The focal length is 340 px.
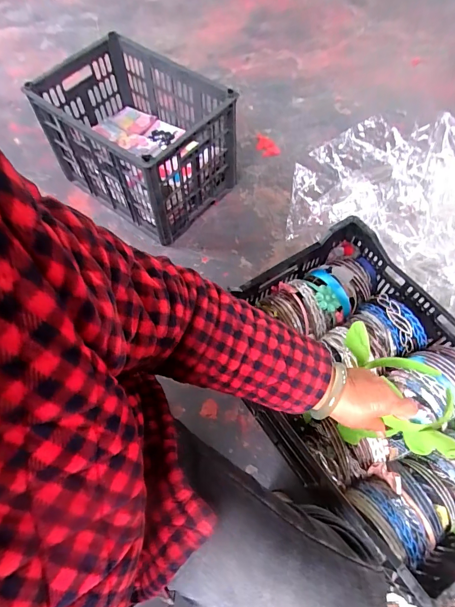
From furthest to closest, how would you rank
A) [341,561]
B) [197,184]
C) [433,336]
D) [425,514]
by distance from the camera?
[197,184]
[433,336]
[425,514]
[341,561]

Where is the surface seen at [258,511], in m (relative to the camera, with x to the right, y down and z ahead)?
(0.029, 0.198, 0.296)

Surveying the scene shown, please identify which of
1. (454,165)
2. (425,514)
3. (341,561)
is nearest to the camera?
(341,561)

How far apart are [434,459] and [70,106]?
1.333 m

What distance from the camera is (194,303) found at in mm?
339

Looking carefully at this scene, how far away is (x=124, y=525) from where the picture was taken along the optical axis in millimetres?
195

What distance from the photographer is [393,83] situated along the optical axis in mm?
1440

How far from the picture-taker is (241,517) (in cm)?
29.2

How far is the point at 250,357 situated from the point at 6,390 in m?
0.254

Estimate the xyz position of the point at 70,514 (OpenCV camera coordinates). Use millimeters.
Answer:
(-87, 118, 170)

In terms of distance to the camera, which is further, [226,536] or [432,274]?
[432,274]

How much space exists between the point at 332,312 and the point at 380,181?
15.31 inches

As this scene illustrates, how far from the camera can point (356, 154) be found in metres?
1.263

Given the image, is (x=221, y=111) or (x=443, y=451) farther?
(x=221, y=111)

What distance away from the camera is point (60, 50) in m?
1.787

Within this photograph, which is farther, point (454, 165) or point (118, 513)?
point (454, 165)

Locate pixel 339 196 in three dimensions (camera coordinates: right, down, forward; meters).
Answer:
(0.283, -0.254, 0.948)

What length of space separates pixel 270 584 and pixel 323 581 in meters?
0.044

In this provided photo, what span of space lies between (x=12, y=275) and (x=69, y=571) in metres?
0.160

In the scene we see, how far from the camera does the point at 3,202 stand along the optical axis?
145 mm

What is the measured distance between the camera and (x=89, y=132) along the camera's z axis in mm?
922

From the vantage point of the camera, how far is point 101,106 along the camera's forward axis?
1245 mm

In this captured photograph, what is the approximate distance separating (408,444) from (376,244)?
403mm
